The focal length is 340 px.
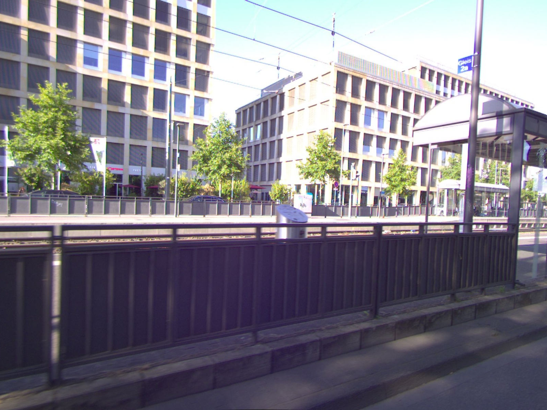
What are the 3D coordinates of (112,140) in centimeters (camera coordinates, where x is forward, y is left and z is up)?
(4179, 2024, 783)

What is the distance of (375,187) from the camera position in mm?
51789

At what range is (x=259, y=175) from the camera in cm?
6249

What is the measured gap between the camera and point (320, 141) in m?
36.0

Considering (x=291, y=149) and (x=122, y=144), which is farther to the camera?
(x=291, y=149)

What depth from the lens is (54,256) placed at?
5.12 metres

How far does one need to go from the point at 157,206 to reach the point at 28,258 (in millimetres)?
12309

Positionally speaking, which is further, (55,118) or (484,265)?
(55,118)

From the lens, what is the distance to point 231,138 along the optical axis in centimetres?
3081

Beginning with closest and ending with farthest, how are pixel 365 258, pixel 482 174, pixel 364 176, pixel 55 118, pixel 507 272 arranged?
1. pixel 365 258
2. pixel 507 272
3. pixel 55 118
4. pixel 364 176
5. pixel 482 174

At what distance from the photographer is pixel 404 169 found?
44.2 meters

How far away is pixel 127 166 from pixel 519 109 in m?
43.8

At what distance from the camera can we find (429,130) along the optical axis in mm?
6246

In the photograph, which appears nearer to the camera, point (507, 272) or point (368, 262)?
point (368, 262)

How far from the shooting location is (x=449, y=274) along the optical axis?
4.28 metres

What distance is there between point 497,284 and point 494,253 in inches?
18.6

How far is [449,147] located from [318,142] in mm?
29517

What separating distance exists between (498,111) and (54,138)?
2515 centimetres

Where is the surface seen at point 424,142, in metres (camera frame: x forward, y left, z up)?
(6.62, -2.91, 1.15)

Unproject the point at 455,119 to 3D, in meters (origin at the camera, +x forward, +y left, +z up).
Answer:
(5.79, -3.06, 1.39)

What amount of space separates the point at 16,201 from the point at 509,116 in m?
16.8

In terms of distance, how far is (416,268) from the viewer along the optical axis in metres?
3.92

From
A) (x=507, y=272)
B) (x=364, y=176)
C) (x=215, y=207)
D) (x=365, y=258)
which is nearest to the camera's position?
(x=365, y=258)
